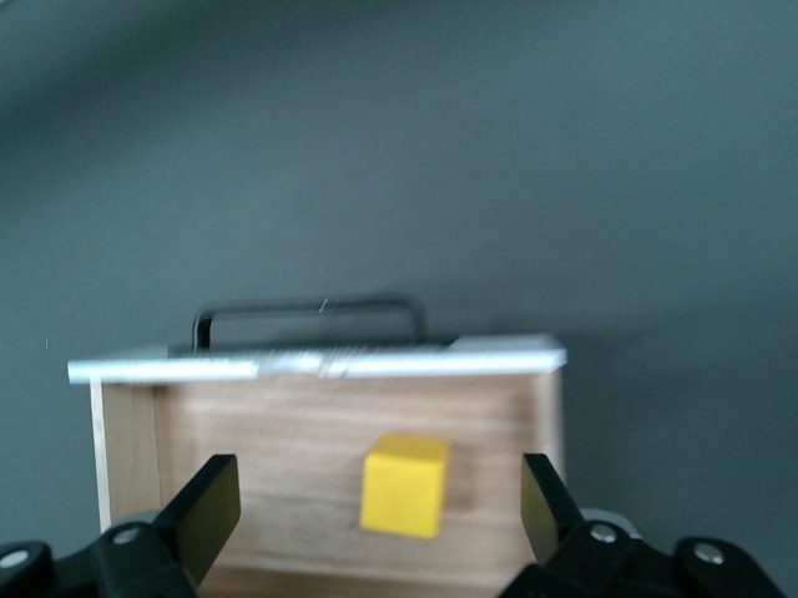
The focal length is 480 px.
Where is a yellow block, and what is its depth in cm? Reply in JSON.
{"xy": [405, 466], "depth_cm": 29.8}
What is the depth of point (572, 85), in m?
0.413
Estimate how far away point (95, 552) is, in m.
0.103
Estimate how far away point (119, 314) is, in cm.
50.4
